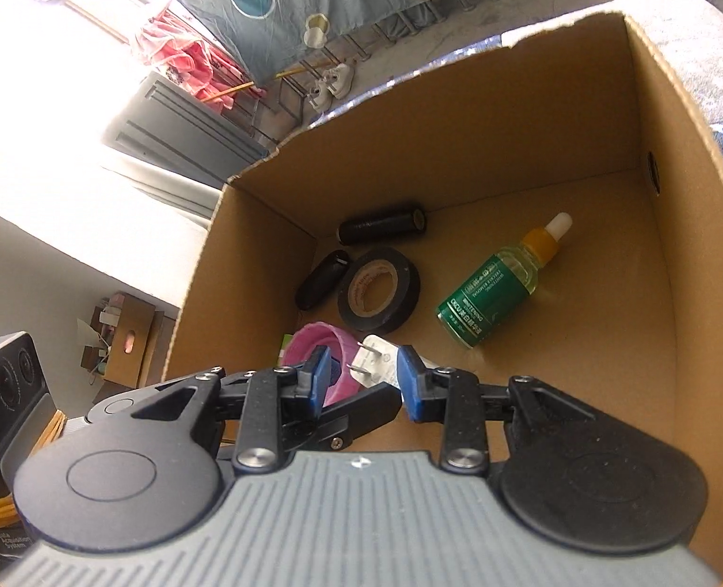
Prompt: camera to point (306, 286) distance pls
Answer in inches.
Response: About 13.5 inches.

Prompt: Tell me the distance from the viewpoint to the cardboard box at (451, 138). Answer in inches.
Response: About 8.5 inches.

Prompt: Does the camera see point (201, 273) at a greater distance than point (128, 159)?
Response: No.

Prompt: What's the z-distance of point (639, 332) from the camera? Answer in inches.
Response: About 6.4 inches.

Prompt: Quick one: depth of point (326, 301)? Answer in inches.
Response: About 13.5 inches.

